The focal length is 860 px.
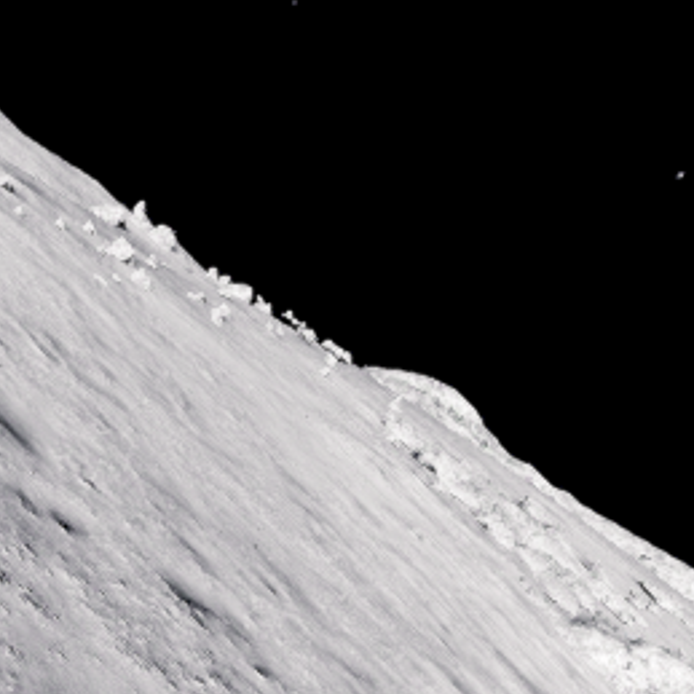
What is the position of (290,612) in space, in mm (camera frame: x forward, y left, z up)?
(9434, 672, -2853)

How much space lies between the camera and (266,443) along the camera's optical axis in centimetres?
1514

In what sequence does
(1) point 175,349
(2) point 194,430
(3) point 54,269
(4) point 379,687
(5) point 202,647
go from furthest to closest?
1. (1) point 175,349
2. (3) point 54,269
3. (2) point 194,430
4. (4) point 379,687
5. (5) point 202,647

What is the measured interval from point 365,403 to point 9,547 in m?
19.6

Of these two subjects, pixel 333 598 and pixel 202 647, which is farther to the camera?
pixel 333 598

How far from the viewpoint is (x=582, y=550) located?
2711cm

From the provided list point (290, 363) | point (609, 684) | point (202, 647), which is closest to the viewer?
point (202, 647)

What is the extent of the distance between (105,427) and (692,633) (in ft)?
71.8

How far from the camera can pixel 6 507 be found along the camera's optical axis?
625cm

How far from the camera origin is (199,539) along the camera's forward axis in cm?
909

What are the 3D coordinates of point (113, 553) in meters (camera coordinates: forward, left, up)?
(7.10, 1.99, -1.74)

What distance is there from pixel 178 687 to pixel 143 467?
388cm

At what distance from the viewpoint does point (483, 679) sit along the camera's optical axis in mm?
13114

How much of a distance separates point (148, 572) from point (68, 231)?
43.7 ft

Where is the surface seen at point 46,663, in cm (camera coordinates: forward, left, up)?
(498, 181, -189)

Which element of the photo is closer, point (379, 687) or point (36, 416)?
point (36, 416)

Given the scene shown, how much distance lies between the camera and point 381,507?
1736 centimetres

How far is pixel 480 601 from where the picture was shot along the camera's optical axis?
55.5 feet

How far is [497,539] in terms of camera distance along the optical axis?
846 inches

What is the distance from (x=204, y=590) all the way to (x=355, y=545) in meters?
6.11

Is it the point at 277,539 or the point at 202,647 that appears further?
the point at 277,539

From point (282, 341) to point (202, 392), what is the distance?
10161 mm

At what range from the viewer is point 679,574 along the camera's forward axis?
115ft
